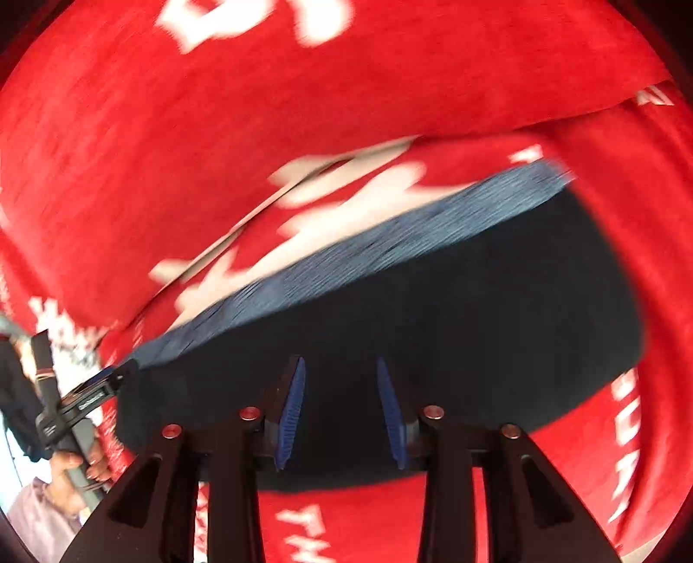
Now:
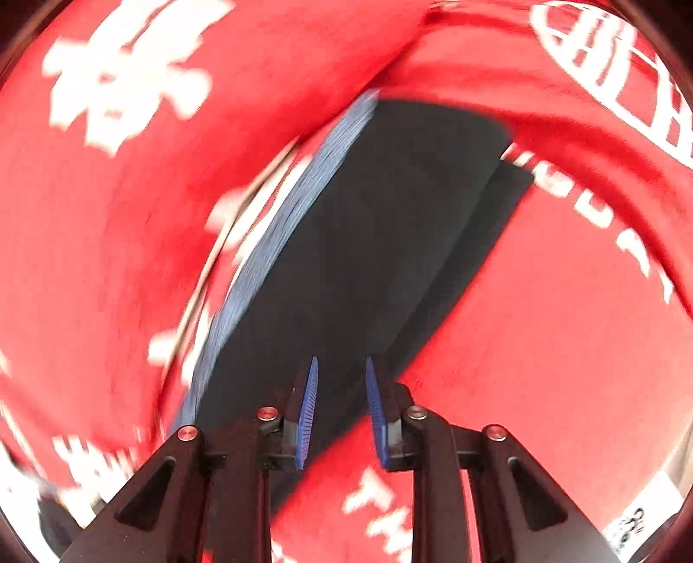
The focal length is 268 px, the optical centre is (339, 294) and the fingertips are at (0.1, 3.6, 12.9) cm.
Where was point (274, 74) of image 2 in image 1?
[444, 51]
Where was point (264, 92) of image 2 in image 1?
[420, 65]
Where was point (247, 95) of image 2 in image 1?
[391, 56]
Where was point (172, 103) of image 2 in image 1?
[297, 16]
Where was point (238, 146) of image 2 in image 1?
[351, 110]
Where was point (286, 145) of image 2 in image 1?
[405, 137]
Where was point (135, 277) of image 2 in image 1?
[163, 200]
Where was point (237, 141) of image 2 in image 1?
[353, 103]
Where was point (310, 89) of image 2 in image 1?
[476, 96]
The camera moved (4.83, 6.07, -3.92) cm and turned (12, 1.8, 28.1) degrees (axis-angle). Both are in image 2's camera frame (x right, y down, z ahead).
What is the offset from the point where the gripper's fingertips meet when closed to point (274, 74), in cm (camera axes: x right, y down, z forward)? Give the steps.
Same point in image 1: (444, 51)
Lens distortion: too large to triangulate
Depth ≈ 17.6 cm
Right of the camera ≈ -6.0 cm
Down from the camera ≈ -20.0 cm
From the fingertips = (right, down, depth) - fingertips = (-6.0, -20.0, 17.6) - (0.1, 3.6, 12.9) = (-6.1, -23.6, 4.7) cm
Between the fingers? no
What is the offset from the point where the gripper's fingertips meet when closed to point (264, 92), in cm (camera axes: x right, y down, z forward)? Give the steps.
Same point in image 1: (420, 65)
Lens distortion: too large to triangulate
Depth ≈ 18.5 cm
Right of the camera ≈ -6.9 cm
Down from the camera ≈ -18.5 cm
From the fingertips = (right, down, depth) - fingertips = (-6.9, -18.5, 18.5) - (0.1, 3.6, 12.9) = (-7.0, -22.1, 5.6) cm
Between the fingers? no
